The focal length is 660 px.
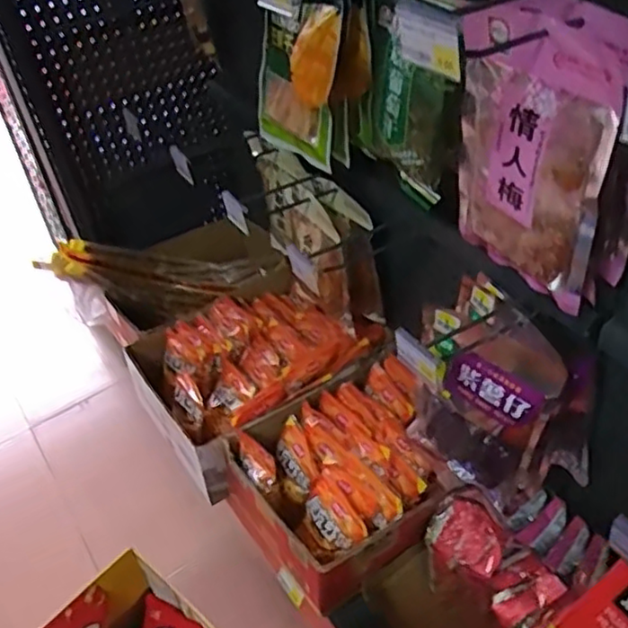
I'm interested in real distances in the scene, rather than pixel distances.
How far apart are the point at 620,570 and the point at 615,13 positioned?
1.352 ft

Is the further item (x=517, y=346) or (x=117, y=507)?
(x=117, y=507)

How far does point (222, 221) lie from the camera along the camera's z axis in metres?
1.364

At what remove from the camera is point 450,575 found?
2.839 feet

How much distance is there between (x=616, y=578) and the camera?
0.378 meters

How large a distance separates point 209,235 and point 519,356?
79.8 centimetres

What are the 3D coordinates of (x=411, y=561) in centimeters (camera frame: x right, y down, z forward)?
(13.7, 34.8, 92.9)

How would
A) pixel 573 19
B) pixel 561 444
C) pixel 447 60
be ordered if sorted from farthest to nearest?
pixel 561 444
pixel 573 19
pixel 447 60

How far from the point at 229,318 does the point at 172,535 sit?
530 millimetres

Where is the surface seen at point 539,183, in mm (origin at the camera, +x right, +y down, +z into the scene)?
(193, -112, 564)

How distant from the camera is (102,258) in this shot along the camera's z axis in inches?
47.84

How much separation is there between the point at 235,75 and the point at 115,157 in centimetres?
26.6

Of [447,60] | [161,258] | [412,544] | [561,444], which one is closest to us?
[447,60]

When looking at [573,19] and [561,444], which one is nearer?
[573,19]

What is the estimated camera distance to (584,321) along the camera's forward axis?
677mm

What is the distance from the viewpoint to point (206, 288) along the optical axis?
1.308 m

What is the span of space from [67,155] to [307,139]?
562 millimetres

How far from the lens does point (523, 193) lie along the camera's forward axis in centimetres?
58.0

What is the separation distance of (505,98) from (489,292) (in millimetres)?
258

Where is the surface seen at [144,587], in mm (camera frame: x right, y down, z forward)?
(-239, 384, 929)

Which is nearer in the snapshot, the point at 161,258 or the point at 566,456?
the point at 566,456

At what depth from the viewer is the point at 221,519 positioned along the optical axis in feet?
4.406

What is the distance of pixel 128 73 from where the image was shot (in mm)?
1152
